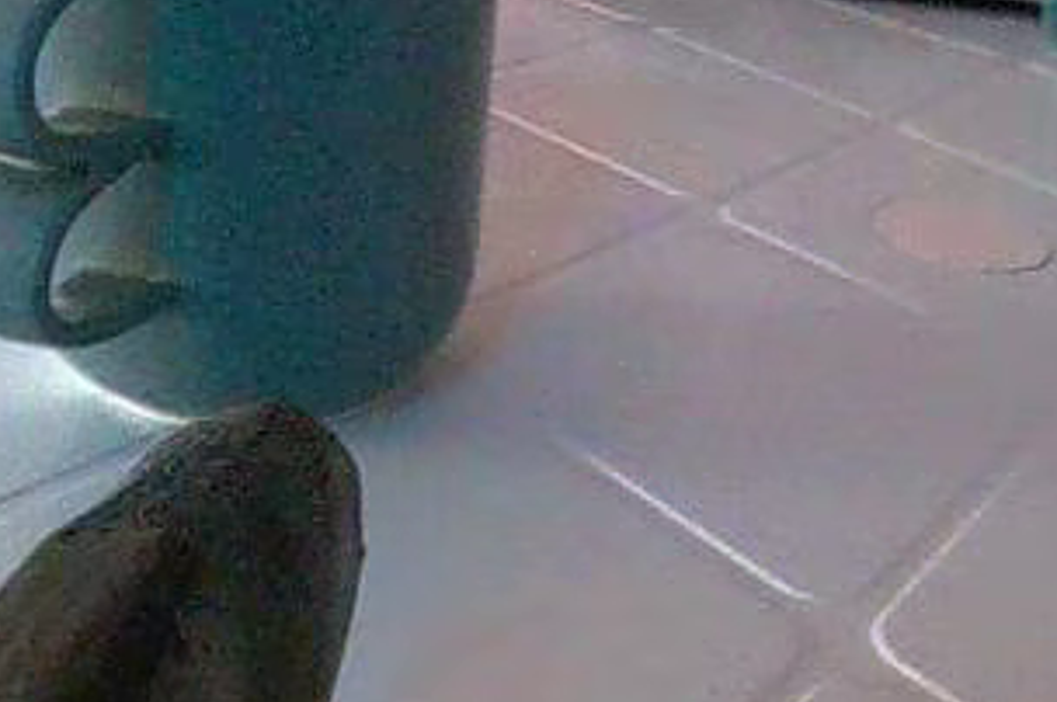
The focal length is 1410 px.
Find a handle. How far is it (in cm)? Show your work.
Pixel: (12, 217)
Edge pixels: (45, 341), (70, 176)
Span in the image = √((70 − 45)² + (341 − 176)²) = 167 px
Actual span ≈ 2.2 cm
Distance from the camera = focal length × actual span / span in the image = 1410 × 2.2 / 167 = 18.6 cm
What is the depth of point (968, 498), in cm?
24.3
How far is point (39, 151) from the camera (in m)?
0.180
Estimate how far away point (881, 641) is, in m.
0.205
